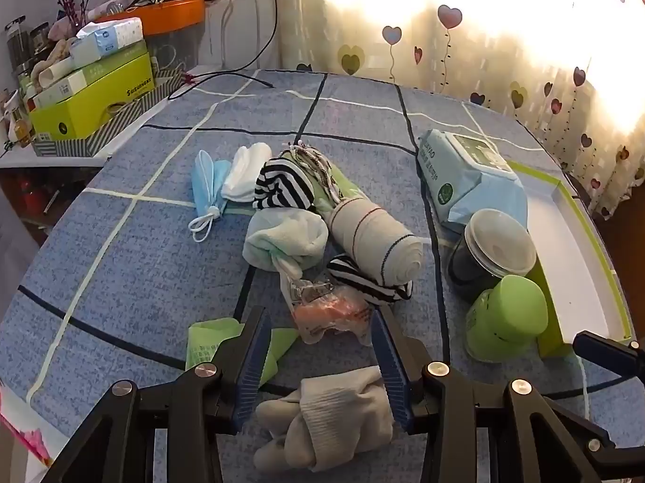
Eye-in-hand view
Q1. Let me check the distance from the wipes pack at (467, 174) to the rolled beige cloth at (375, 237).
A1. 13.6 centimeters

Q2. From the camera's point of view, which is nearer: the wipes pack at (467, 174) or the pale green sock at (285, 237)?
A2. the pale green sock

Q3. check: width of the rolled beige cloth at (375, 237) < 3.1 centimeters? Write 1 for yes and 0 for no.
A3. 0

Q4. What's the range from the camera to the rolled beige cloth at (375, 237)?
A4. 20.1 centimeters

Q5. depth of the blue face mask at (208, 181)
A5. 26.6 centimeters

